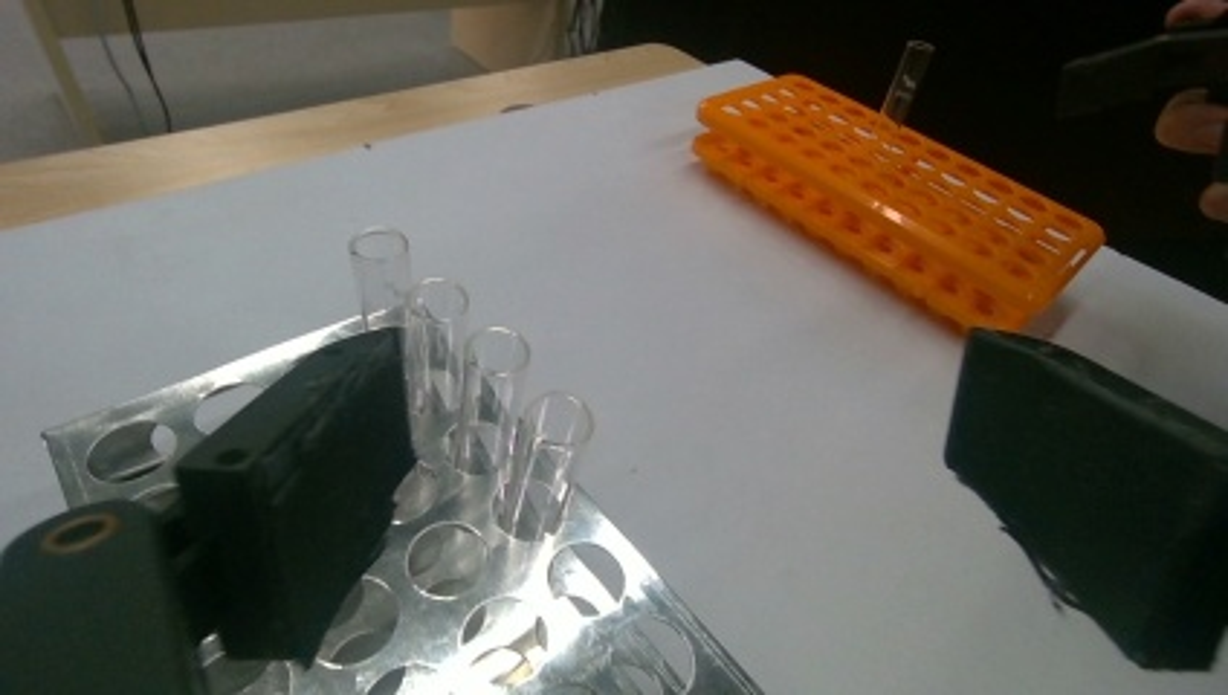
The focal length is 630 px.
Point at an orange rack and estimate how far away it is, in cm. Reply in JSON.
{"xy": [977, 247], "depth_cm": 34.9}
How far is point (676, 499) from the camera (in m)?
0.25
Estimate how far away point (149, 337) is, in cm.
26.6
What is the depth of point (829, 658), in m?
0.22
